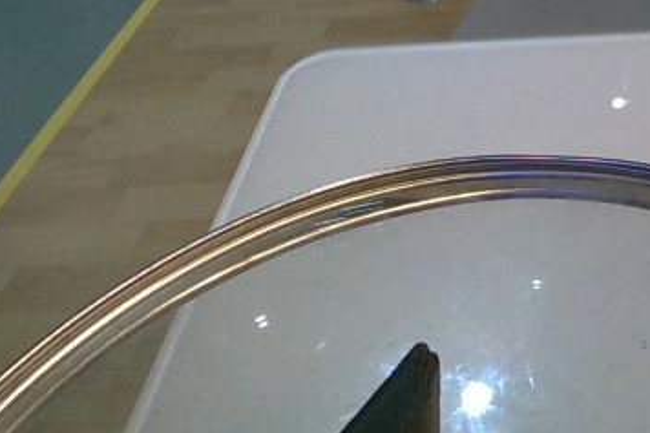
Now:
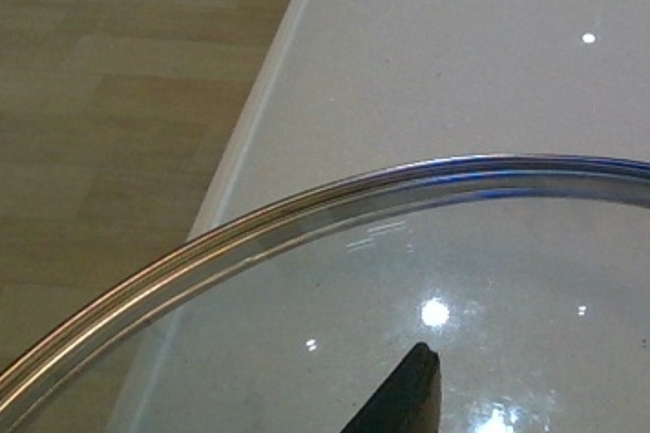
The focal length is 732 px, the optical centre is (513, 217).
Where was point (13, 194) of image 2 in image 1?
hidden
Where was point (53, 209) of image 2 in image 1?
hidden
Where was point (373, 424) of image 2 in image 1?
on the gripper
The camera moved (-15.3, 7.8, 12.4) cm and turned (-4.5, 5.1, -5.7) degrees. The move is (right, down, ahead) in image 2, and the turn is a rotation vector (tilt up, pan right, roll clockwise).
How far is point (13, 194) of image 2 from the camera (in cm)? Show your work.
In image 1: hidden, so can't triangulate
Depth by eye ≈ 123.4 cm
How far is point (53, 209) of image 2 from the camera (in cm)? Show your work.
In image 1: hidden, so can't triangulate
Depth by eye ≈ 122.0 cm
